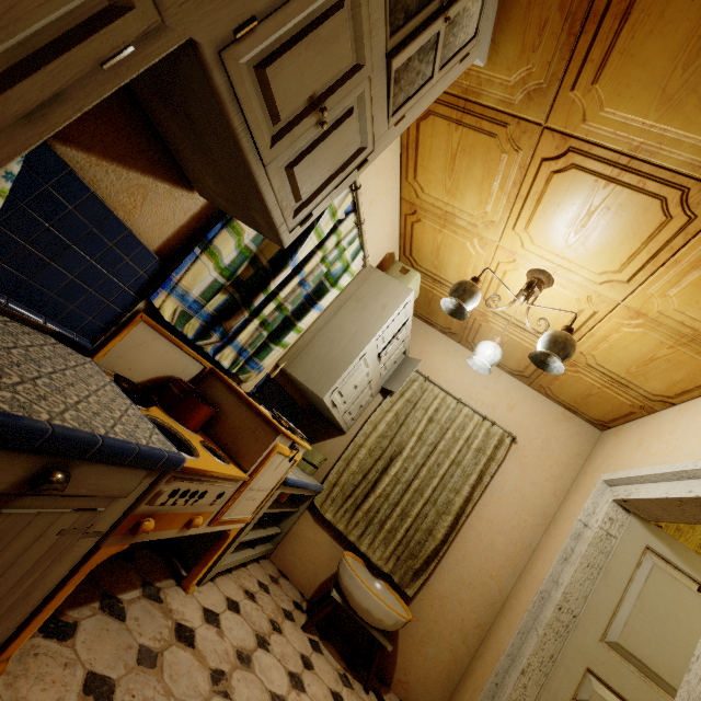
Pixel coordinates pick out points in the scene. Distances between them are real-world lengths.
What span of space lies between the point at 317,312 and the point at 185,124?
153 cm

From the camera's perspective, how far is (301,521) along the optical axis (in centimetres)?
342

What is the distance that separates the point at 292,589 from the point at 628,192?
370 cm

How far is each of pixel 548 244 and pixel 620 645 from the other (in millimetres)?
2498

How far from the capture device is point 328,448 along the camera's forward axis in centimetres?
367

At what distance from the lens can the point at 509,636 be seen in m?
2.55

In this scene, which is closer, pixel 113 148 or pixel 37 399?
pixel 37 399

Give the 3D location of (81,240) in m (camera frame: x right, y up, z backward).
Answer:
(-0.88, 0.36, -1.14)

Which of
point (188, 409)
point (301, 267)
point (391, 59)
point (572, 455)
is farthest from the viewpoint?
point (572, 455)

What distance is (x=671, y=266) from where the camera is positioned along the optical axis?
71.0 inches

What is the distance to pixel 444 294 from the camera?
3389 millimetres

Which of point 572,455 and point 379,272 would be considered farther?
point 572,455

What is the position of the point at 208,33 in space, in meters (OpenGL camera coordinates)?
(-0.28, 0.62, -0.69)

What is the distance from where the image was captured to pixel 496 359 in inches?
101

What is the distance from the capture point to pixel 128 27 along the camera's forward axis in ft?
1.91

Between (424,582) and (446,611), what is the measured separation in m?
0.27

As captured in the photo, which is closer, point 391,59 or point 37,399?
point 37,399

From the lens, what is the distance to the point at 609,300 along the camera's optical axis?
7.25ft

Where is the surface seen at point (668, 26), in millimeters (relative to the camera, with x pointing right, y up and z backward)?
(1090, 1108, -1200)

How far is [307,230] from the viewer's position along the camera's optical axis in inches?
73.3

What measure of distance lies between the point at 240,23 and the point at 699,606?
11.8 ft

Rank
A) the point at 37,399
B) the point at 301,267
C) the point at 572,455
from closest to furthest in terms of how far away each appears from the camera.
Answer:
the point at 37,399 < the point at 301,267 < the point at 572,455

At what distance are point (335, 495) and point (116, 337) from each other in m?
2.60
